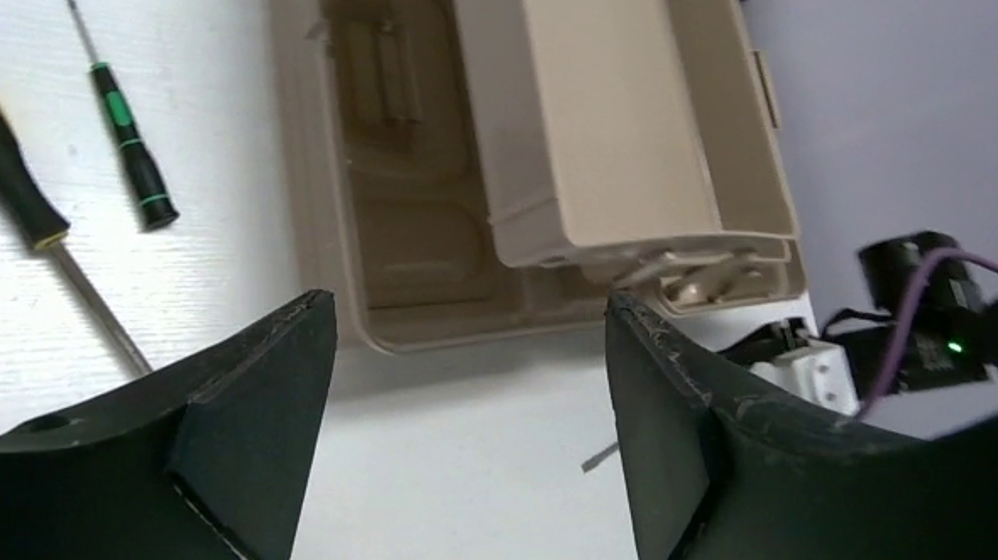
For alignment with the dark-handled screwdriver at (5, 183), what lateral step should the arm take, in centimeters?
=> 23.2 left
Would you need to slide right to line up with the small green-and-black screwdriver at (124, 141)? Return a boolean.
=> false
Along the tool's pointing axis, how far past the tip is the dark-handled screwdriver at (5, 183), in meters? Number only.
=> 0.137
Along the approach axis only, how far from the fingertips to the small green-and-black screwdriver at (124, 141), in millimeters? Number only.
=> 188
